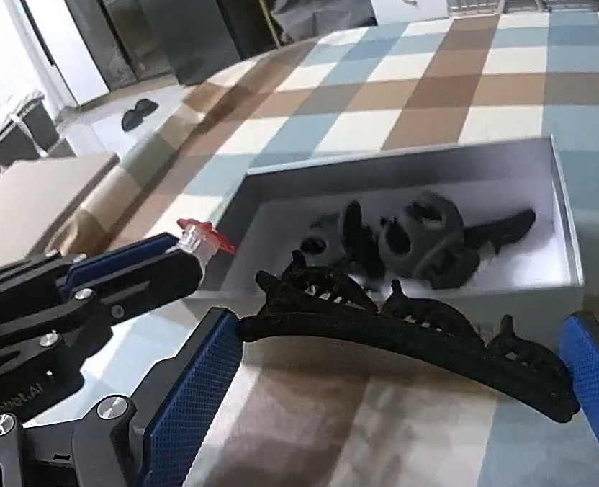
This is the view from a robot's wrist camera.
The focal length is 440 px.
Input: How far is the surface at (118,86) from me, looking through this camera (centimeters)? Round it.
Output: The surface at (118,86) sits about 270 centimeters away.
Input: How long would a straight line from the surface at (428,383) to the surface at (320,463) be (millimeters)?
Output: Just about 66 millimeters.
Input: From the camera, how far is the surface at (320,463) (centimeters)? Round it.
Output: I'd say 20 centimeters.
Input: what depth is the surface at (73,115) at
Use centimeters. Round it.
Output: I'd estimate 313 centimeters.
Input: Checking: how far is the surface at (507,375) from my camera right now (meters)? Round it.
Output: Somewhere near 0.10 meters.
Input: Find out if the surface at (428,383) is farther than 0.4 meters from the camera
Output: no
